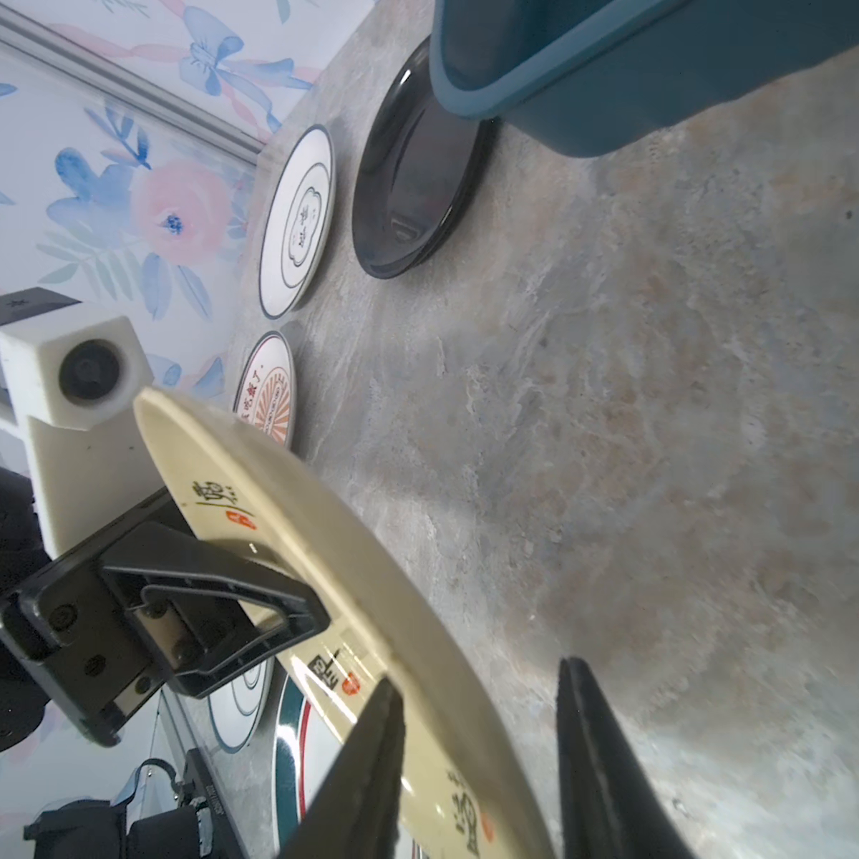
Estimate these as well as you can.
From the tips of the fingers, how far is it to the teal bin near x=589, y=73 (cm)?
About 16.6 cm
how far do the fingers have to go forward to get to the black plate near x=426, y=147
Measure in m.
About 0.318 m
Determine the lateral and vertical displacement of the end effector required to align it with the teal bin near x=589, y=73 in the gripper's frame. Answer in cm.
3.5 cm right, 11.3 cm up
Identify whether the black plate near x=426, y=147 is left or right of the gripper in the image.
Left
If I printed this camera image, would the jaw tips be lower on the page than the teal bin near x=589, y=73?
Yes
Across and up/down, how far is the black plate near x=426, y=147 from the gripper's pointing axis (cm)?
3.4 cm left, 10.2 cm up
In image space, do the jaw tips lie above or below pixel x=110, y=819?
Above
